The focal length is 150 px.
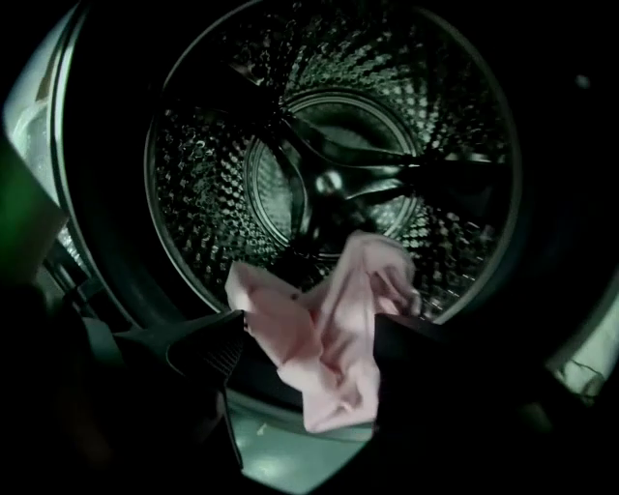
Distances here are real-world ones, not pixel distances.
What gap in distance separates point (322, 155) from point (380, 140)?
0.154m

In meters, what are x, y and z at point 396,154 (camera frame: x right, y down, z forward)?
(0.218, -0.224, 0.300)

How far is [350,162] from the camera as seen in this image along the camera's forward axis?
346mm

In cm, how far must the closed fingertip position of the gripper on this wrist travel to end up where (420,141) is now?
41.7

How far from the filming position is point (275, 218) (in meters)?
0.488

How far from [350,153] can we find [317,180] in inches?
4.65

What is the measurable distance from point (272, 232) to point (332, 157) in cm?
31.0

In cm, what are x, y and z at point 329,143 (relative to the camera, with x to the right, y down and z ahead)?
(5.3, -25.6, 32.9)

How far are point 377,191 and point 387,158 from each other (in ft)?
0.301

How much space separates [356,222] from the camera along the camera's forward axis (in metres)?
0.416

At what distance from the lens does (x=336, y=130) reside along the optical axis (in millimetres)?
308

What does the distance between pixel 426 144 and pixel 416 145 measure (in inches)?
1.05

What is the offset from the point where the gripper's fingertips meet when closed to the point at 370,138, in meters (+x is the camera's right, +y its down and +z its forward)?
(0.161, -0.313, 0.194)

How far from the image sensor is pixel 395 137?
11.13 inches

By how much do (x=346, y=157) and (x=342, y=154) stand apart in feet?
0.041

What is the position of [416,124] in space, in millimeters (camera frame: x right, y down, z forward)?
(240, -267, 226)

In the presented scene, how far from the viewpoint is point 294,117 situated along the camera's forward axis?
31.1 centimetres

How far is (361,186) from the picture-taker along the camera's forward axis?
371mm

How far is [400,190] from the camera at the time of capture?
34.1 cm

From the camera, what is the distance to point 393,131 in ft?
0.909
